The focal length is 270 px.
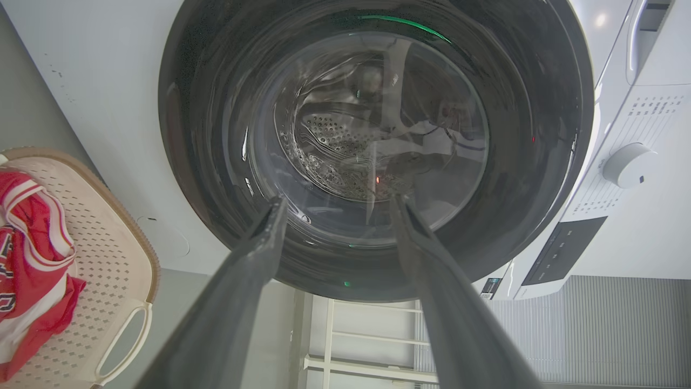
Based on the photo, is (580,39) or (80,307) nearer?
(580,39)

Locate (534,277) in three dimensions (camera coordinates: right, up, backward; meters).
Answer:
(0.348, -0.170, -0.481)

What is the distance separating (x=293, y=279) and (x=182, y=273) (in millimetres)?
418

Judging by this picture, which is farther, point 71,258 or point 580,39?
point 71,258

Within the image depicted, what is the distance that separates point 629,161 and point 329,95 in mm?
402

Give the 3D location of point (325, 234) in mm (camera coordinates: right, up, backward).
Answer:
(-34, -83, -448)

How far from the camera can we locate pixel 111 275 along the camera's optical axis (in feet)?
1.409

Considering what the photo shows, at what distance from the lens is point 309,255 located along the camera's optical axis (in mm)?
443

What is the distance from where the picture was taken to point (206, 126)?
330 mm

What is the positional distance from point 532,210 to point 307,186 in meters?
0.317

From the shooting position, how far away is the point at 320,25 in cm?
27.2

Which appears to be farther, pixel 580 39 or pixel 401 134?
pixel 401 134

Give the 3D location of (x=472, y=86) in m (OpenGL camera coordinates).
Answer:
(0.137, 0.108, -0.286)

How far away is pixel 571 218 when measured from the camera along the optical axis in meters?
0.402

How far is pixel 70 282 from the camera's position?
15.96 inches

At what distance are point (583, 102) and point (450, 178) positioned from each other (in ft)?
0.534

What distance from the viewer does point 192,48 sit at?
27.6 centimetres

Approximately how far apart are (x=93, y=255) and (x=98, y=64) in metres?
0.298

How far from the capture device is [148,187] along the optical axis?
460 mm

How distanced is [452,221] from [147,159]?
0.486 m

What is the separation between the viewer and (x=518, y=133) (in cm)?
28.7
